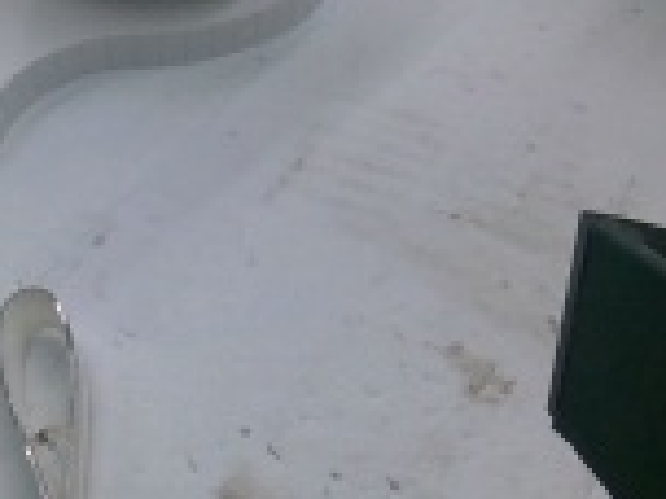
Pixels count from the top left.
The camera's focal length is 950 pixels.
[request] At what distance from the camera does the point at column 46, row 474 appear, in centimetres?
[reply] The point at column 46, row 474 sits about 21.7 cm away.
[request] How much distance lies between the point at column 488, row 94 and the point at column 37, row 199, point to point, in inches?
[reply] Roughly 6.7 in in a straight line.
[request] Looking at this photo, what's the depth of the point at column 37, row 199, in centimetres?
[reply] Roughly 30.4 cm from the viewpoint.
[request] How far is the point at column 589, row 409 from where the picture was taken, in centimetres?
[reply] I'd say 10.7 cm.
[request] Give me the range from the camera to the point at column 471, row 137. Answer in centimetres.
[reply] That's 34.7 cm.
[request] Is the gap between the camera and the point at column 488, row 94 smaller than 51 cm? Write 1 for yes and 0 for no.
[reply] 1
